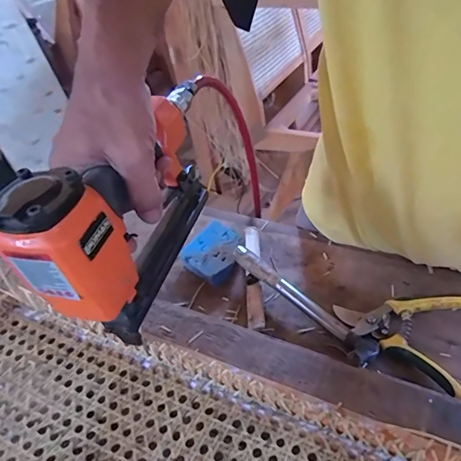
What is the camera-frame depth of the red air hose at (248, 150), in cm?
60.3
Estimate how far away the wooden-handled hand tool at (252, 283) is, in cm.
57.9
